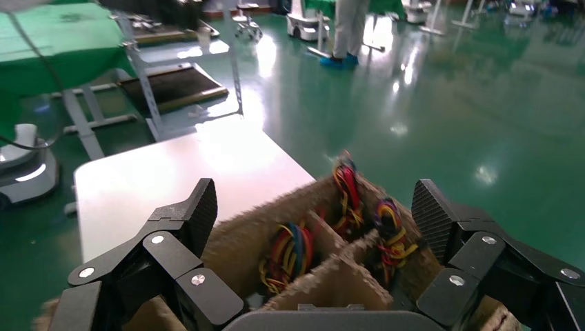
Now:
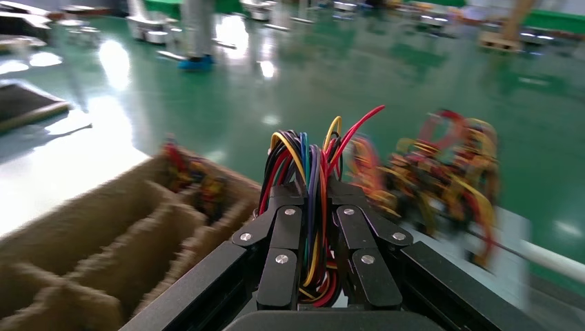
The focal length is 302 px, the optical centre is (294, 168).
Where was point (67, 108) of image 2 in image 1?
[227, 93]
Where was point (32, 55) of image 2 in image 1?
[208, 43]
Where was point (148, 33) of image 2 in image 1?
[302, 30]
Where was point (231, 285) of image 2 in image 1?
on the gripper
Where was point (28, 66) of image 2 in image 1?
[203, 52]
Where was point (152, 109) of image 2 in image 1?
[291, 103]
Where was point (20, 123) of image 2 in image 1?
[190, 101]
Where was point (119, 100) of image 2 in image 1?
[265, 90]
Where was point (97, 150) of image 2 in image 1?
[246, 140]
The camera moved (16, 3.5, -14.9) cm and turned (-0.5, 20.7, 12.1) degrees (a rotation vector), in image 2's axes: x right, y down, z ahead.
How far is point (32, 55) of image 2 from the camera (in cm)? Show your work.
In image 1: (208, 43)
Lens distortion: small
Corrected for the turn = (208, 43) rotated by (0.5, -20.7, -12.1) degrees = (37, 51)
Shift in x = 37 - 32 = 5 px, too small to triangulate
Depth by eye ≈ 155.2 cm
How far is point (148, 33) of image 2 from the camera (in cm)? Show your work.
In image 1: (302, 30)
Lens distortion: small
Corrected for the turn = (302, 30) rotated by (0.5, -20.7, -12.1) degrees = (157, 30)
Shift in x = 157 - 148 = 9 px, too small to triangulate
Depth by eye ≈ 385.5 cm
